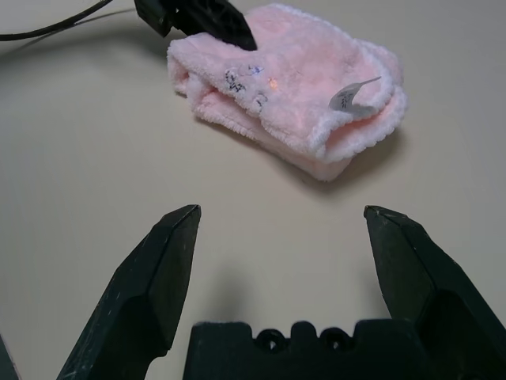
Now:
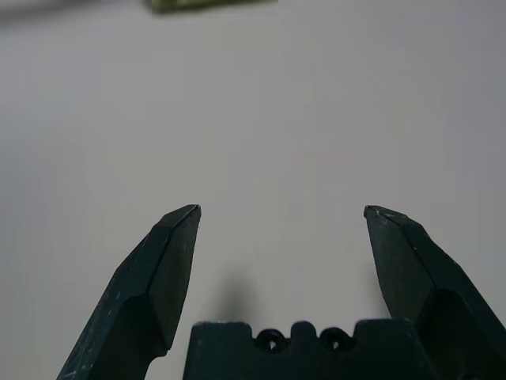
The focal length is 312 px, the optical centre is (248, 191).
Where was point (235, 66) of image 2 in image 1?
hidden
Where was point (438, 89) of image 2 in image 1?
[341, 24]
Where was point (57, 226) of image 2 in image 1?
[98, 136]
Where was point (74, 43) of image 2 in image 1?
[26, 13]
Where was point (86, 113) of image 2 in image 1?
[75, 65]
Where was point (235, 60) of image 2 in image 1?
hidden
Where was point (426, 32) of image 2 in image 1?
out of view
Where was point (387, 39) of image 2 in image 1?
out of view
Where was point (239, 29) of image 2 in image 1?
out of view
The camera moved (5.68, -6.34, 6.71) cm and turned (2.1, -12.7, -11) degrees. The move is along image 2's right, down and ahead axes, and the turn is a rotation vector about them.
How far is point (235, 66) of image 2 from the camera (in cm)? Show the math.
Same point in image 1: hidden, so can't triangulate
Depth by eye: about 27.6 cm
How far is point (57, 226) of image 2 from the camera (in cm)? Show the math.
Same point in image 1: (98, 136)
Lens distortion: small
With the camera's turn undone = (98, 136) rotated by (-2.1, 12.7, 11) degrees = (187, 132)
Parallax in x = 187 - 57 = 130 px
Pixels from centre = 187 - 248 = -61 px
Depth = (focal length * move right - pixels from centre * move ahead) / parallax = (312 * 5.68 - (-61) * 6.71) / 130 = (1772.16 - (-409.31)) / 130 = 2181.47 / 130 = 16.8 cm
